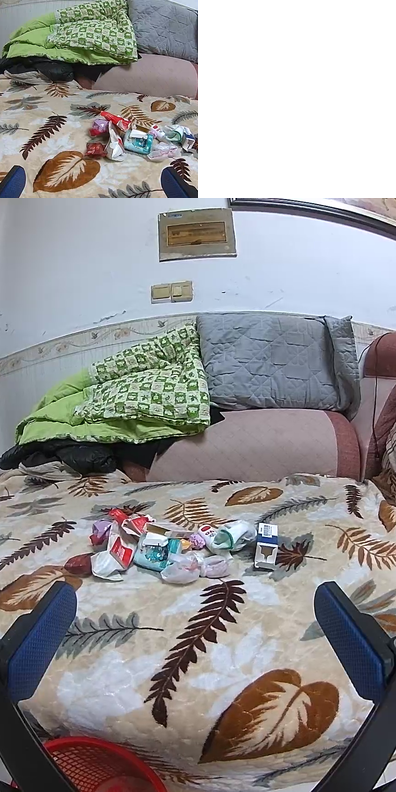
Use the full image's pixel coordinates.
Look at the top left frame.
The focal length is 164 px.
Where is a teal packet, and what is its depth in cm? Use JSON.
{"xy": [137, 145], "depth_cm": 42.9}
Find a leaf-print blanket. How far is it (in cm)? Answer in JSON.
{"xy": [16, 144], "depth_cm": 39.6}
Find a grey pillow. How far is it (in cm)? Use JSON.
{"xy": [168, 26], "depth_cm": 78.4}
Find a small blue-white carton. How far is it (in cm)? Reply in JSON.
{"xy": [188, 140], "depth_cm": 44.6}
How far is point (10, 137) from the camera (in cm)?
41.4
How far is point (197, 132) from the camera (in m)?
0.532
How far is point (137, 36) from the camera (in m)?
0.795
